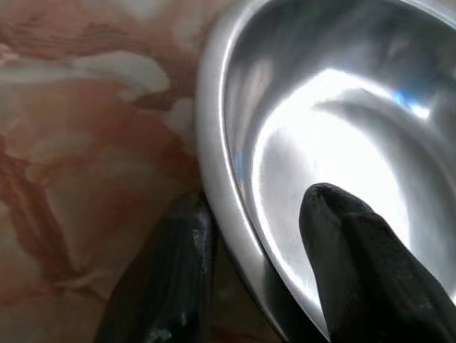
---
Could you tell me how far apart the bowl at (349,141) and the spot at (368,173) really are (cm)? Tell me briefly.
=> approx 1.7 cm
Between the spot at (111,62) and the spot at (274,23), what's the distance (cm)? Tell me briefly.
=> Somewhere around 6.8 cm.
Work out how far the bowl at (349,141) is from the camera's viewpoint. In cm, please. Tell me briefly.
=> Estimated at 16.9 cm.
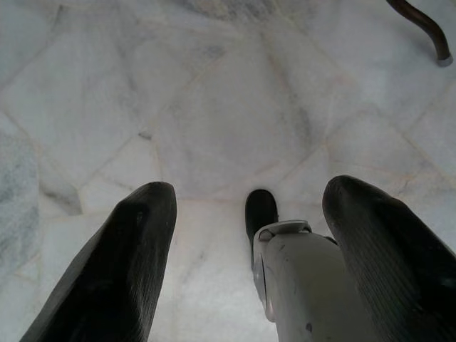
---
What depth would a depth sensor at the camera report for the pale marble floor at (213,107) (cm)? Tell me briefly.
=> 66.5 cm.
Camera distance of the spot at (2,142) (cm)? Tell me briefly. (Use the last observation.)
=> Maybe 68.4 cm.
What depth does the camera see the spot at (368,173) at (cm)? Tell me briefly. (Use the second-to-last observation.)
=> I'd estimate 16.7 cm.
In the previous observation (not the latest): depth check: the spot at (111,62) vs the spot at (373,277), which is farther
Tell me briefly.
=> The spot at (111,62) is deeper.
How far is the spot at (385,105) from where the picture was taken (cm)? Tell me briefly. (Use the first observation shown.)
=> That's 17.6 cm.
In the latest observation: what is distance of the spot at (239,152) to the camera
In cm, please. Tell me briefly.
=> It's roughly 65.6 cm from the lens.
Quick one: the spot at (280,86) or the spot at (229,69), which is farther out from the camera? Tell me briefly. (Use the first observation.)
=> The spot at (280,86) lies farther out.
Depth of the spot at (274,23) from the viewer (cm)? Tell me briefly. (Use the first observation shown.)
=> Looks like 13.3 cm.
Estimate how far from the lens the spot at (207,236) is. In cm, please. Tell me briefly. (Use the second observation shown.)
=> The spot at (207,236) sits about 64.8 cm away.
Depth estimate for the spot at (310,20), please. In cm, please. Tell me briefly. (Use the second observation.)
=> The spot at (310,20) sits about 67.1 cm away.
